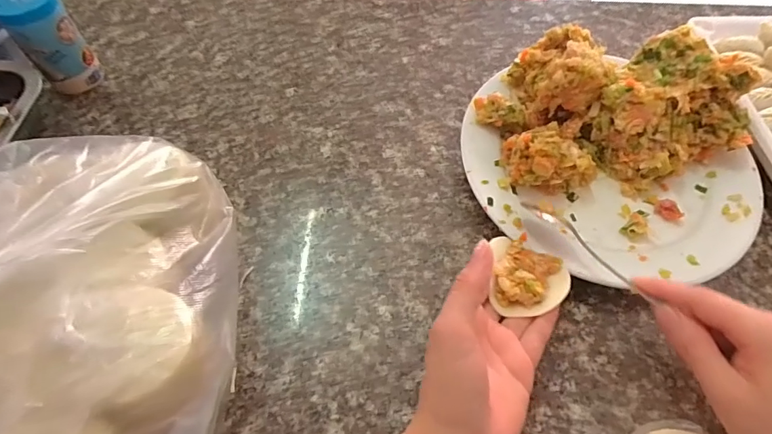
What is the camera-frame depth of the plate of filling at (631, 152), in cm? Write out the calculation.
Edges: (461, 156), (752, 156)
True size across the view: about 23.6 cm
Apparent size = 752 - 461 = 291 px
Focal length: about 460 px
Depth = focal length * true size / apparent size = 460 * 23.6 / 291 = 37.3 cm
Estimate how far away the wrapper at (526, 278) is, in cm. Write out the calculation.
Edges: (491, 280), (571, 280)
True size across the view: about 5.7 cm
Apparent size = 571 - 491 = 80 px
Depth = focal length * true size / apparent size = 460 * 5.7 / 80 = 32.8 cm
